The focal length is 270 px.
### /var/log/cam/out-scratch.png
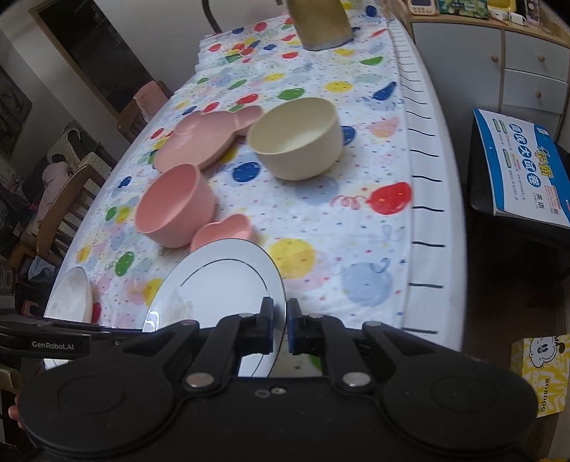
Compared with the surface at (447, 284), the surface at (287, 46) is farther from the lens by forty-one centimetres.
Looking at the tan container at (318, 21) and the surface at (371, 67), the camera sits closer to the surface at (371, 67).
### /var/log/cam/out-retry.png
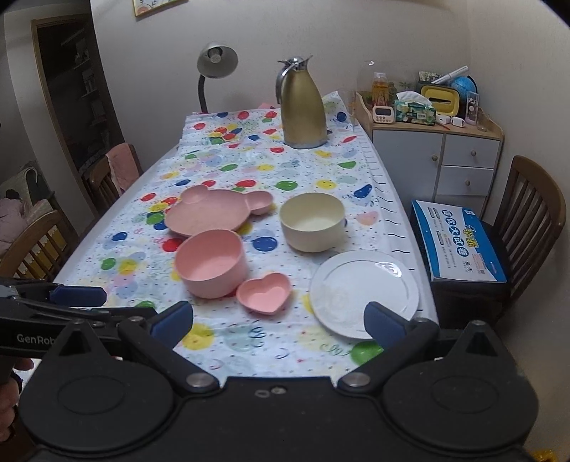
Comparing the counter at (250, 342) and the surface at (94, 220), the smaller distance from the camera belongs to the counter at (250, 342).
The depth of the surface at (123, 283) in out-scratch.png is thirty-five centimetres.
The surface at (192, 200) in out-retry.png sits fifty-eight centimetres from the camera.
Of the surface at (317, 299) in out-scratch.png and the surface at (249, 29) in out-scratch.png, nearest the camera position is the surface at (317, 299) in out-scratch.png.
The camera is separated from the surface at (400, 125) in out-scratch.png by twenty-eight centimetres.
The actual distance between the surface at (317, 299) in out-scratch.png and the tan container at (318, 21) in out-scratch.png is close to sixty-two centimetres.
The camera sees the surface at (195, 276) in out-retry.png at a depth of forty-two centimetres.
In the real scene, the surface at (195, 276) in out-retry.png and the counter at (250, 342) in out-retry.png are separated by fifteen centimetres, point to point.
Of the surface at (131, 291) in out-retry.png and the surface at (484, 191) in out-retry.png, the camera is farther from the surface at (484, 191) in out-retry.png.
